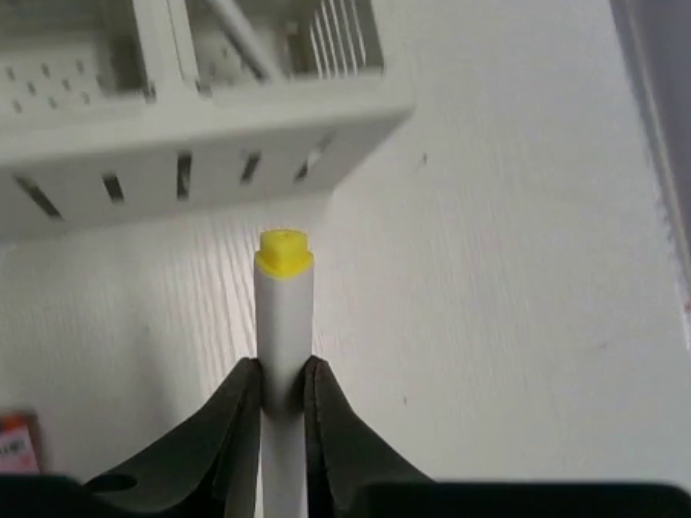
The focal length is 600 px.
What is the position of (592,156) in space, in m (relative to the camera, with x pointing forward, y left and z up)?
(0.432, -0.171, 0.070)

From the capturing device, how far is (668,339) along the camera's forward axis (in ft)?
1.396

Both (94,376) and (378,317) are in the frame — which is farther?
(378,317)

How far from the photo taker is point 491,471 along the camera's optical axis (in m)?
0.373

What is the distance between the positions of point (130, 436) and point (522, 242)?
273 millimetres

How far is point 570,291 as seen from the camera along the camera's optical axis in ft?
1.343

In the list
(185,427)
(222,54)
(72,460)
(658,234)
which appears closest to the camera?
(185,427)

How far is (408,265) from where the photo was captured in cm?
38.0

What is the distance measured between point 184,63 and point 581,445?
1.102 ft

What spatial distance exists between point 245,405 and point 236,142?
0.149 metres

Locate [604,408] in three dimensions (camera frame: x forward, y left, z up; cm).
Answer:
(40.2, -17.3, -10.1)

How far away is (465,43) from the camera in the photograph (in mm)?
418

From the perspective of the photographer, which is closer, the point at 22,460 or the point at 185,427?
the point at 185,427

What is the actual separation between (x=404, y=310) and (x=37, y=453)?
0.737ft

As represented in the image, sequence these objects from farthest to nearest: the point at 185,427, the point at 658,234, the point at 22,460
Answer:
1. the point at 658,234
2. the point at 22,460
3. the point at 185,427

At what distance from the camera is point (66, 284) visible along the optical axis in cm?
32.1

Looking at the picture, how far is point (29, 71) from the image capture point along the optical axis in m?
0.311

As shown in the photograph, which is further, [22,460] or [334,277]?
[334,277]

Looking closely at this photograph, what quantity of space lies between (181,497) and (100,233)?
296 mm

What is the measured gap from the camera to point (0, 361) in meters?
0.305

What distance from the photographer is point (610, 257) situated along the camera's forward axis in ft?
1.387

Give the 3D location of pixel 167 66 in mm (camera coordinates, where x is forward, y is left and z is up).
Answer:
(225, 66, 71)

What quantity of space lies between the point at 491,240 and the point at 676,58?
0.197 meters
